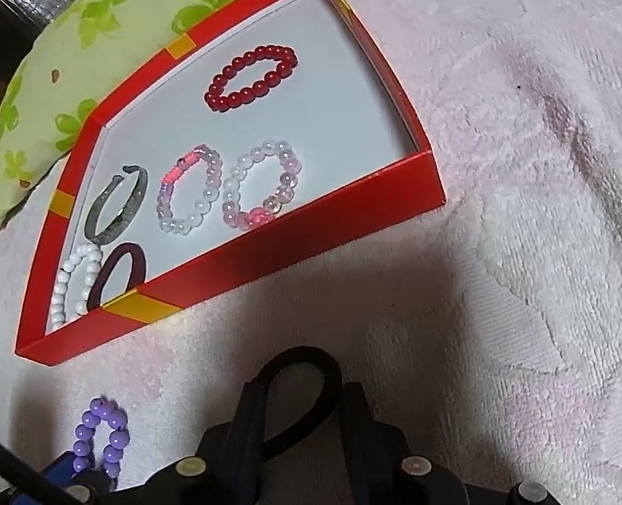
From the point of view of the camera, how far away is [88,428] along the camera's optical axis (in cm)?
16.9

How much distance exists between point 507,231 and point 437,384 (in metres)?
0.057

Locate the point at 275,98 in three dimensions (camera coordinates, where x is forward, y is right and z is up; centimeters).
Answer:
(21.2, -2.0, 9.0)

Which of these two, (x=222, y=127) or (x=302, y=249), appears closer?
(x=302, y=249)

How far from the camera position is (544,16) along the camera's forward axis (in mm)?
165

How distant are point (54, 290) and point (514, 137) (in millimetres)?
299

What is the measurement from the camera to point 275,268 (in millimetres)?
154

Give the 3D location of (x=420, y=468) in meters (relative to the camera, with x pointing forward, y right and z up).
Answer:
(0.074, 0.025, -0.047)

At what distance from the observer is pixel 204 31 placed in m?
0.300

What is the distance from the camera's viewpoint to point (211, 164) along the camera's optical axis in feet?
0.665

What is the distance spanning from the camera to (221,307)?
0.532ft

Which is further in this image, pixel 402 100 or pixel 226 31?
pixel 226 31

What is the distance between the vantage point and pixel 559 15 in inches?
6.34

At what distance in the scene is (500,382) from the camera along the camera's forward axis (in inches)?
3.94

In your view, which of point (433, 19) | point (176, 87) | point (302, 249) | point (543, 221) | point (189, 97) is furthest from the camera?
point (176, 87)

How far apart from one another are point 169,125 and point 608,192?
271mm

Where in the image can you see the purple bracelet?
[101,432]

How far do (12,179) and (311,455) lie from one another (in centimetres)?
56.7
